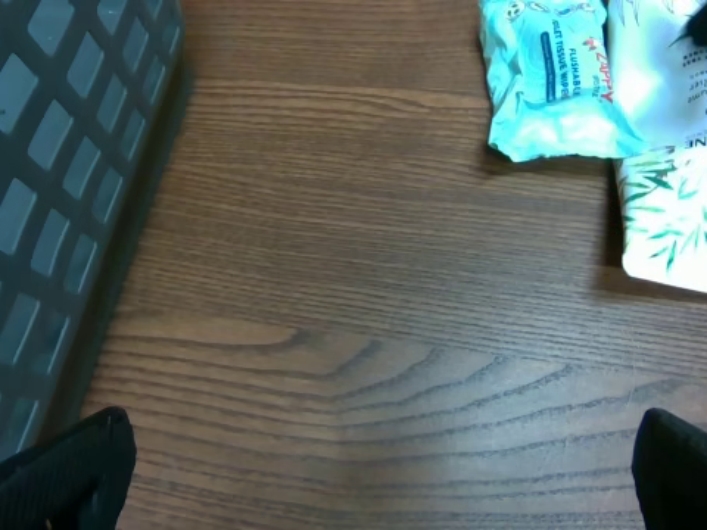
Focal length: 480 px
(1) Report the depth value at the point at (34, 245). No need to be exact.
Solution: ~18 cm.
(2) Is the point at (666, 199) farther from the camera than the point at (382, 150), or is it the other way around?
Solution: The point at (382, 150).
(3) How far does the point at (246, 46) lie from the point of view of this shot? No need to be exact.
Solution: ~33 cm.
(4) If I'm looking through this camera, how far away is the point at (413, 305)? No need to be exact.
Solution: ~24 cm.
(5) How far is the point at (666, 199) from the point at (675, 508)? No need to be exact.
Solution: ~19 cm.
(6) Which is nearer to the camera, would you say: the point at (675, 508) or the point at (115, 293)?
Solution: The point at (675, 508).
